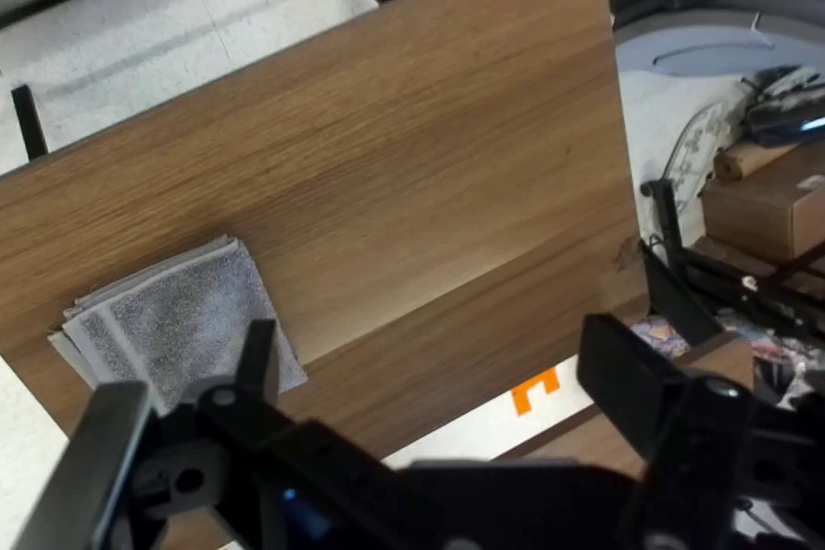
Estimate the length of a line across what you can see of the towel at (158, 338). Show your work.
Actual size ≈ 18.2 cm
Opposite edges: (80, 375), (264, 289)
Size in the image = √((264 − 80)² + (375 − 289)²) = 203 px
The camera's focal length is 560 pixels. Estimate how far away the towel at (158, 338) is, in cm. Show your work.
Distance from the camera = focal length × actual size / size in the image = 560 × 18.2 / 203 = 50.2 cm
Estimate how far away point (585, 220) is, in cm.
60.5
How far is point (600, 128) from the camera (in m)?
0.570
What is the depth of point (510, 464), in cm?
9.7
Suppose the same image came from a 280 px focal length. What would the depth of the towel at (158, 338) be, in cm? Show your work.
Distance from the camera = focal length × actual size / size in the image = 280 × 18.2 / 203 = 25.1 cm
